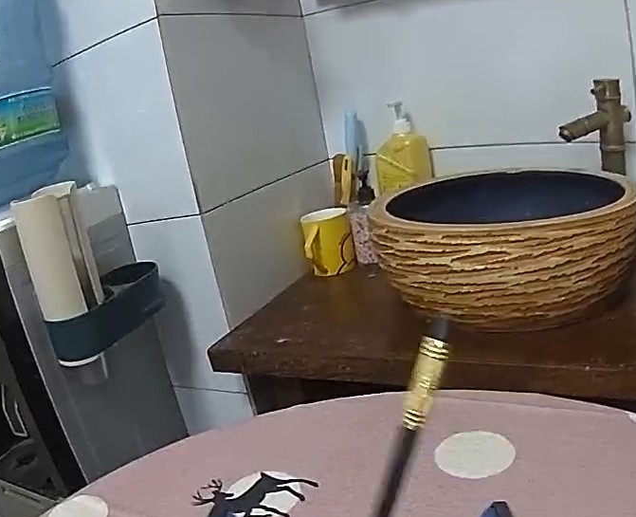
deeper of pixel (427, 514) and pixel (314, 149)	Pixel (314, 149)
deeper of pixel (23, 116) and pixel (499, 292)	Pixel (23, 116)
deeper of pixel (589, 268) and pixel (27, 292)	Pixel (27, 292)
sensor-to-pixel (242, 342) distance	81.5 cm
